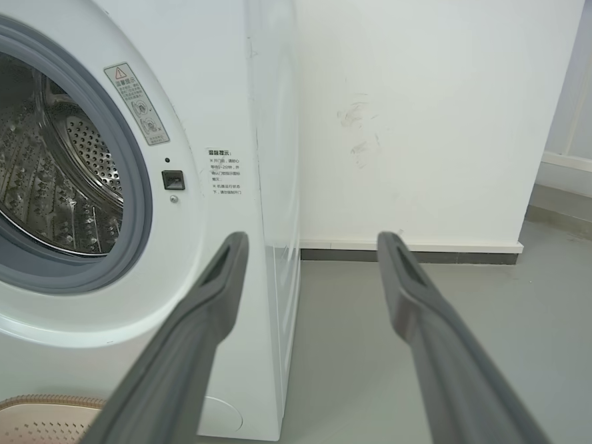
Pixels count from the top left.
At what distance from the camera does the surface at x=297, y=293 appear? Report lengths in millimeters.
908 mm.
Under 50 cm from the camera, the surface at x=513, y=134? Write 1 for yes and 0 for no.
0
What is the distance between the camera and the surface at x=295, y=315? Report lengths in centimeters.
83.6 cm.
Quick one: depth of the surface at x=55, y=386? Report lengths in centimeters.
54.6 cm.
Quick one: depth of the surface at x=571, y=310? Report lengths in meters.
0.850 m.
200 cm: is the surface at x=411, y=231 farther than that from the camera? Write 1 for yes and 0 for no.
0
